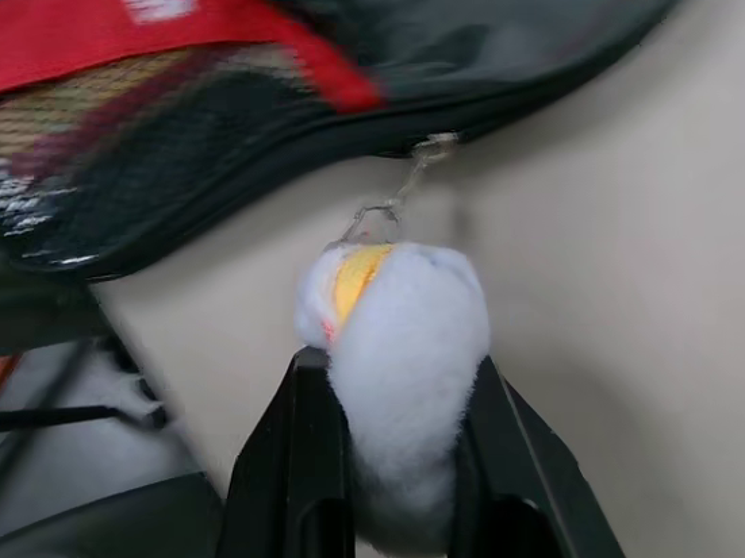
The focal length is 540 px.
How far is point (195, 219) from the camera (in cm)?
16.9
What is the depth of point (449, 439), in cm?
6.5
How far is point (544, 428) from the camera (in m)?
0.065
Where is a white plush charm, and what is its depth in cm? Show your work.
Location: (395, 311)
Endpoints: (393, 245), (393, 555)
Apparent span = 555 − 245 = 310 px
Real span ≈ 4.2 cm
Depth = focal length × real span ÷ apparent span = 540 × 4.2 ÷ 310 = 7.3 cm
